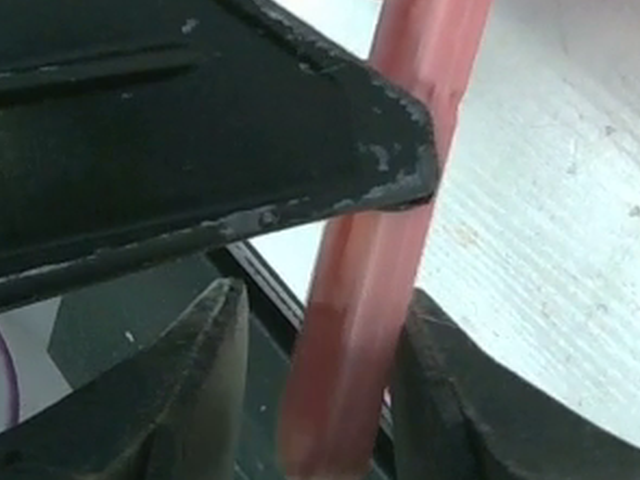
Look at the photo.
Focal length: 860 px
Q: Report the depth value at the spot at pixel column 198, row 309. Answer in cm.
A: 12.7 cm, roughly.
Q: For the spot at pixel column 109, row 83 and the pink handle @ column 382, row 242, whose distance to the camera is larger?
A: The pink handle @ column 382, row 242 lies farther out.
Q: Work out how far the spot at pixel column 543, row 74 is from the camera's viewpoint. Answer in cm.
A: About 21.6 cm from the camera.
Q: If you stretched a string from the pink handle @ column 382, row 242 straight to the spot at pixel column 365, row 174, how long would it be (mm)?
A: Roughly 13 mm in a straight line.
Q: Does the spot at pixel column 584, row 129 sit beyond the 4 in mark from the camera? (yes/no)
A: yes
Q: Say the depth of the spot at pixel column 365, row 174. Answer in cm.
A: Somewhere near 11.3 cm.
